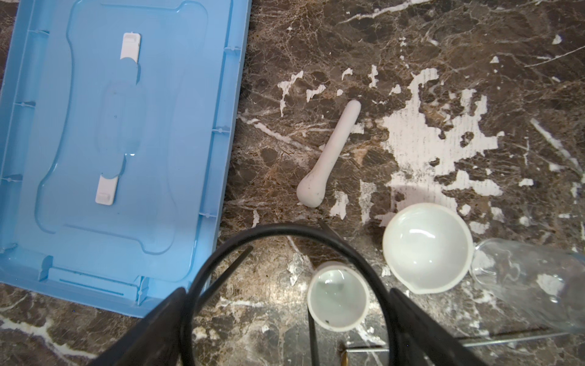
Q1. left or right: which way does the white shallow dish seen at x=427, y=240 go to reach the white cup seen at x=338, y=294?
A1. Left.

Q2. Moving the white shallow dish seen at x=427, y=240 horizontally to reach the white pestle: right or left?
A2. Left.

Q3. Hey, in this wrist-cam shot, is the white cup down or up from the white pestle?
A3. Down.

